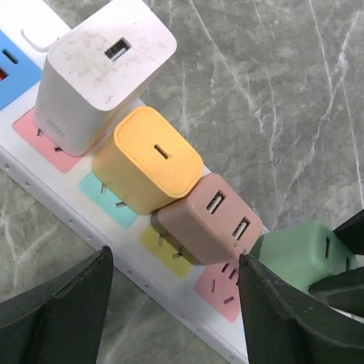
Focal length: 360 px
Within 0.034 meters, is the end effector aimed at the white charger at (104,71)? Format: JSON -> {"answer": false}
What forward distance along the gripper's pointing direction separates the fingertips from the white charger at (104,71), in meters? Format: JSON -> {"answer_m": 0.049}
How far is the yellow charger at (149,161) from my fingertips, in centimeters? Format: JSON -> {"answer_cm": 4.4}
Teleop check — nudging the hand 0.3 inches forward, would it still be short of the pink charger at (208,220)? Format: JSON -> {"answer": true}
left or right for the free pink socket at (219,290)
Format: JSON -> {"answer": "right"}
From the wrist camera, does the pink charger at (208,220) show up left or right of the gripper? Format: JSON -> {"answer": "right"}
